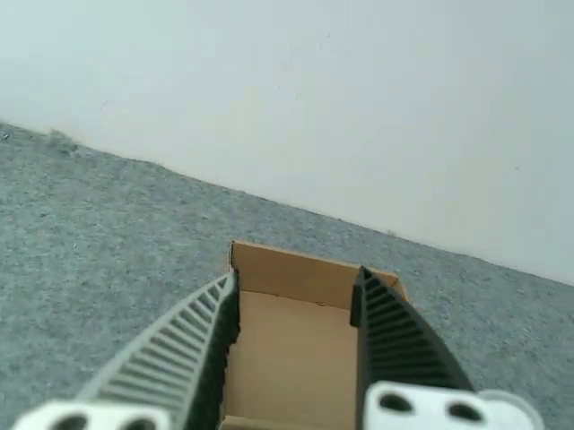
I need to know which is nearer the camera, the box @ (296, 270) or the spot at pixel (73, 294).
a. the box @ (296, 270)
b. the spot at pixel (73, 294)
Answer: b.
What distance separates the spot at pixel (448, 248) from the camera?
a. 53.8 cm
b. 91.7 cm
Answer: a.
What distance separates the spot at pixel (19, 247) from the camera?
a. 55.0 cm
b. 32.1 cm
c. 94.3 cm
Answer: b.
Give an estimate of the distance between the spot at pixel (448, 193) and the box @ (296, 270).
a. 24.7 cm
b. 15.0 cm
Answer: a.
Checking: how far is the spot at pixel (448, 193) from my camera right now?
a. 49.0 cm
b. 223.2 cm
c. 104.6 cm
d. 476.2 cm
Answer: a.
How far away does the spot at pixel (314, 293) sit from the point where this was shot?
a. 36.7 cm
b. 54.6 cm
Answer: a.
Depth estimate for the spot at pixel (413, 120), please.
a. 9.9 cm
b. 26.7 cm
c. 43.9 cm
d. 16.2 cm
Answer: c.
